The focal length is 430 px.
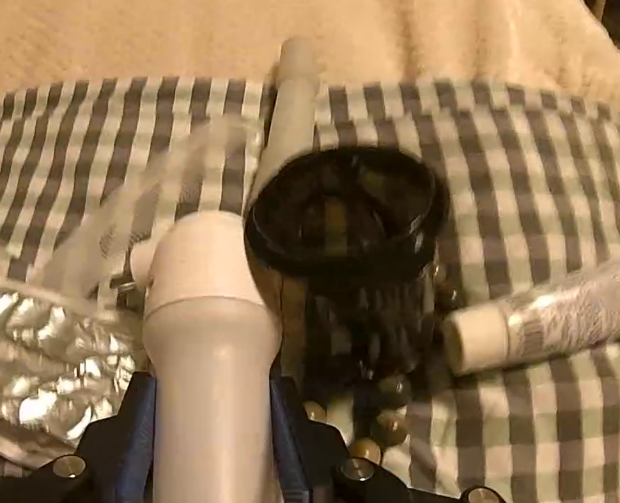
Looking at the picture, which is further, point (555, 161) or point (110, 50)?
point (110, 50)

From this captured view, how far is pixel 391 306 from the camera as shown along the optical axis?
110 millimetres

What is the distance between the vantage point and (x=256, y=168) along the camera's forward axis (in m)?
0.189

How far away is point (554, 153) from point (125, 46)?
0.249 meters

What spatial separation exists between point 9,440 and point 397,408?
12.9 centimetres

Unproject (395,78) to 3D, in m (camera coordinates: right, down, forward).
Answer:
(0.052, -0.097, 0.228)

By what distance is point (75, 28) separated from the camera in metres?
0.242

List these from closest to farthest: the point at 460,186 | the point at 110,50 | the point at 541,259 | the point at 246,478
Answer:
the point at 246,478
the point at 541,259
the point at 460,186
the point at 110,50

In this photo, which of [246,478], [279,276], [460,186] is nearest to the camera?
[246,478]

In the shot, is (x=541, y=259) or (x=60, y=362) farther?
(x=541, y=259)

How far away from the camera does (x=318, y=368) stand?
0.418 feet

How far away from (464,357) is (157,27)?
256 millimetres

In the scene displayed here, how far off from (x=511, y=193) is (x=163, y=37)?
0.217 meters

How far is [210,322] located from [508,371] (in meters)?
0.099

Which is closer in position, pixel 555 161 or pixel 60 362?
pixel 60 362

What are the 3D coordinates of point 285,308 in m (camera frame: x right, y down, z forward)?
(-0.006, 0.015, 0.116)

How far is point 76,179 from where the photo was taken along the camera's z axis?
18.1cm

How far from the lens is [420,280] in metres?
0.109

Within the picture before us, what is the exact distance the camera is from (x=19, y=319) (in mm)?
127

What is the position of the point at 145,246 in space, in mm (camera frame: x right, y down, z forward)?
(-54, -2, 135)

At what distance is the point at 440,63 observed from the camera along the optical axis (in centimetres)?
22.7

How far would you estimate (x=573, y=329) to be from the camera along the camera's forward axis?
127 millimetres

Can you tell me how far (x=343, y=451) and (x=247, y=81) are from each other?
0.196 m
